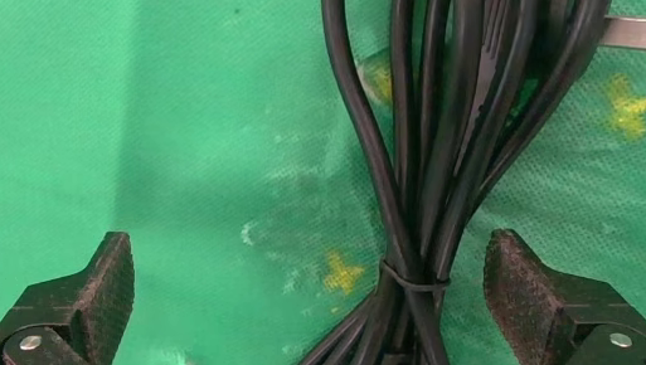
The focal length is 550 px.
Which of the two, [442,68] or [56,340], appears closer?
[56,340]

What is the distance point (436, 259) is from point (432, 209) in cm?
1.3

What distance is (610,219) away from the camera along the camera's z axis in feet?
0.472

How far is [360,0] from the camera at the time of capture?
5.95 inches

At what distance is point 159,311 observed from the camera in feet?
0.602

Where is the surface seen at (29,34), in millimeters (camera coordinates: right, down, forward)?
(-99, -50, 179)

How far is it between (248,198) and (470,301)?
72mm

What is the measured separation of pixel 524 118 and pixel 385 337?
6.5 cm

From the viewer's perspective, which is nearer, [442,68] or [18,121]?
[442,68]

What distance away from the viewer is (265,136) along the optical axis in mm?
164

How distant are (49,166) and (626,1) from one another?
17.7cm

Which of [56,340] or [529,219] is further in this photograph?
[529,219]

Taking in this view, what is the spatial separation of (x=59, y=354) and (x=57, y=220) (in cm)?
10.6

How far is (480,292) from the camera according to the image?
0.156 metres

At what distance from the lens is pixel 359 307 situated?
6.14 inches

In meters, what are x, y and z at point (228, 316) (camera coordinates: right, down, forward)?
(-0.031, 0.044, 0.176)

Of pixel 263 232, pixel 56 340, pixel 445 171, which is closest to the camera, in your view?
pixel 56 340

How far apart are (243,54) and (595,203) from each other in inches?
4.04

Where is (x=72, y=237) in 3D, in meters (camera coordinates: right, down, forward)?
(-0.090, 0.020, 0.188)

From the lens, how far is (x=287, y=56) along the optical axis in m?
0.158

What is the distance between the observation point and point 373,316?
14.8 centimetres

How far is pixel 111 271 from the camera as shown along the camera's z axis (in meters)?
0.134

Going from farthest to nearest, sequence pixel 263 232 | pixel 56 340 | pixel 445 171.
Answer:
pixel 263 232 → pixel 445 171 → pixel 56 340
